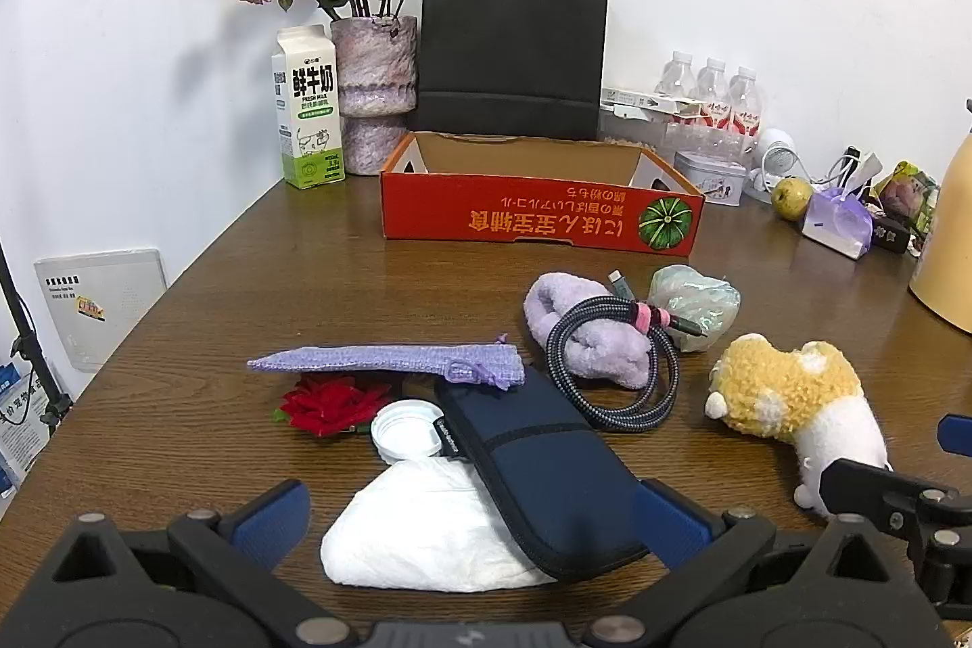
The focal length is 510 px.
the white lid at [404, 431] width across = 32 mm
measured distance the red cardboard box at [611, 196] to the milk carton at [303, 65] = 432 mm
